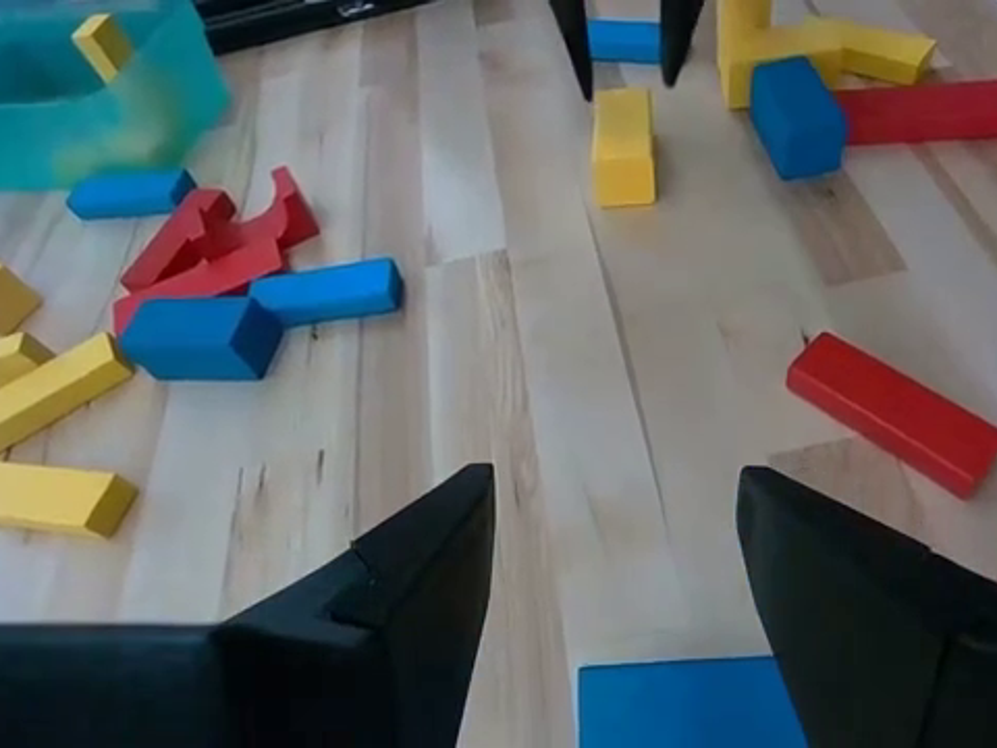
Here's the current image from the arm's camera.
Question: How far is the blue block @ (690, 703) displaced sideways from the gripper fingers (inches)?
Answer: 1.1 inches to the right

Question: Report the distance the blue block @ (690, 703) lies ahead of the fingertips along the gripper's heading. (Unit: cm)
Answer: 5.9 centimetres

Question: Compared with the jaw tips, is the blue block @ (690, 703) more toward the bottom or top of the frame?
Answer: bottom

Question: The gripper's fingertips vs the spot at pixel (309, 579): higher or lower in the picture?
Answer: higher

